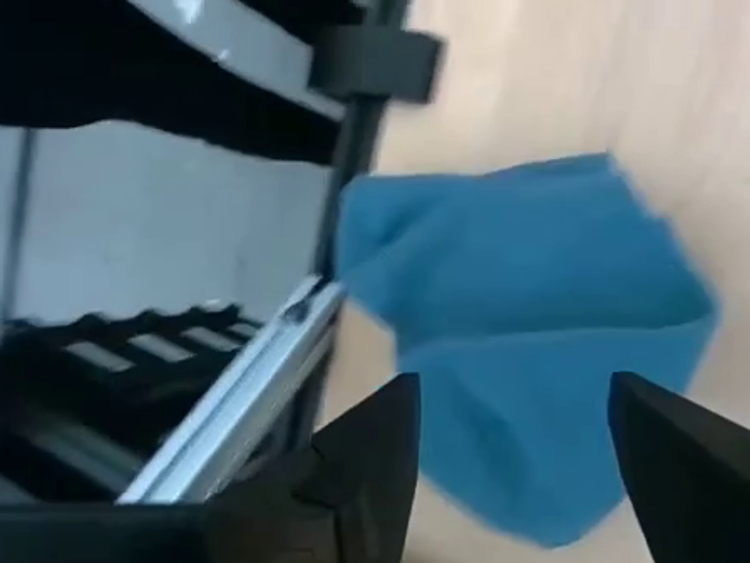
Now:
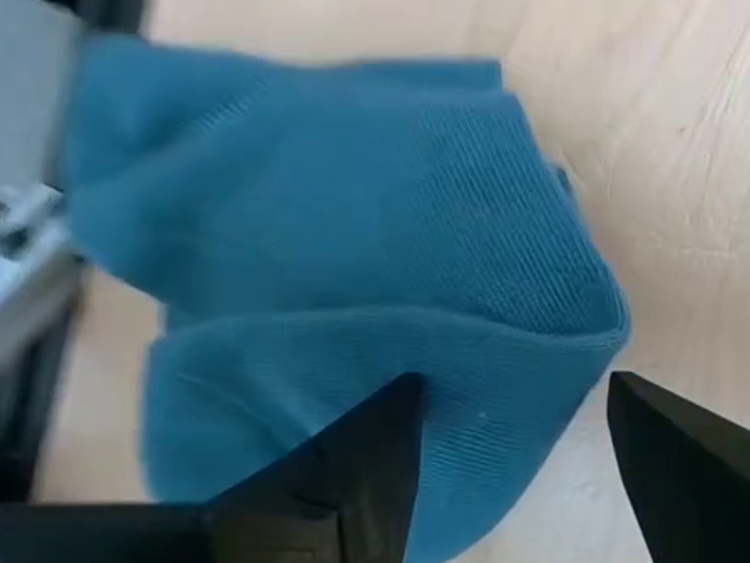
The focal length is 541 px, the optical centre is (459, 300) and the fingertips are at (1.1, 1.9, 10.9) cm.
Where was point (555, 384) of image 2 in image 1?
[672, 360]
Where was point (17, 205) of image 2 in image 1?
[294, 290]
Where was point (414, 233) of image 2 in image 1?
[566, 270]
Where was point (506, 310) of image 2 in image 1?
[633, 313]
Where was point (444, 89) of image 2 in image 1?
[574, 175]
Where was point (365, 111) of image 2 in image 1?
[525, 197]
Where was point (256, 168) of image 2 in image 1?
[458, 243]
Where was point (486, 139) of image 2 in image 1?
[607, 207]
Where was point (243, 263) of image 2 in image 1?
[454, 303]
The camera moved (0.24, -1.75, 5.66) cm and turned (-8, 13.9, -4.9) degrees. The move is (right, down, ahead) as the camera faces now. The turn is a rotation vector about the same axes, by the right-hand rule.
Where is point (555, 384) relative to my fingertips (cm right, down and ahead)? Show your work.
Same point in image 1: (672, 360)
Lens distortion: small
Without the rotation = (672, 360) rotated by (8, -13.9, 4.9) degrees = (528, 294)
Shift in y = 294 - 384 = -90 px
Pixels from centre = 294 - 300 = -6 px
Depth = (focal length * move down - pixels from centre * move ahead) / shift = (541 * (-1.75) - (-6) * 5.66) / (-90) = (-946.75 - (-33.96)) / (-90) = -912.79 / (-90) = 10.1 cm
Right of the camera = (x - centre x) * depth / focal length = (555 - 459) * 10.1 / 541 = 1.8 cm
Down from the camera = (y - centre y) * depth / focal length = (384 - 300) * 10.1 / 541 = 1.6 cm
Offset = (right, down, depth) - fingertips = (1.8, 1.6, 10.1) - (1.1, 1.9, 10.9) = (0.7, -0.3, -0.8) cm
Is that point where the fingertips would close? yes
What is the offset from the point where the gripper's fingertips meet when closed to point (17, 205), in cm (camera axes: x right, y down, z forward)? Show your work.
Same point in image 1: (294, 290)
Lens distortion: small
Without the rotation = (294, 290) rotated by (8, -13.9, 4.9) degrees = (137, 186)
Shift in x = 137 - 17 = 120 px
Pixels from centre = 137 - 459 = -322 px
Depth = (focal length * move right - pixels from centre * move ahead) / shift = (541 * 0.24 - (-322) * 5.66) / 120 = (129.84 - (-1822.52)) / 120 = 1952.36 / 120 = 16.3 cm
Right of the camera ~ -13.6 cm
Down from the camera ~ -2.9 cm
Offset = (right, down, depth) - fingertips = (-13.6, -2.9, 16.3) - (1.1, 1.9, 10.9) = (-14.7, -4.8, 5.4) cm
Is that point where the fingertips would close? no
